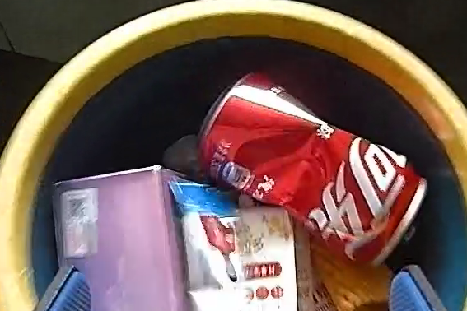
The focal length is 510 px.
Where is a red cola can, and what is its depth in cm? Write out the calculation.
Position in the image: (355, 190)
Opposite edges: (210, 111), (409, 226)
Size in pixels = √((409 − 210)² + (226 − 111)²) = 230 px
Actual size ≈ 11.1 cm
Depth = focal length × actual size / size in pixels = 510 × 11.1 / 230 = 24.6 cm
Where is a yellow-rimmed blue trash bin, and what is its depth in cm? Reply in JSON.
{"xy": [135, 90], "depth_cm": 24.8}
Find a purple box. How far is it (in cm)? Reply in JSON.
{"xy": [117, 227], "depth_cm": 22.3}
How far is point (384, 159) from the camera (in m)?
0.23
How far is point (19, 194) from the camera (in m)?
0.20
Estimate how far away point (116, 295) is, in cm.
21.8
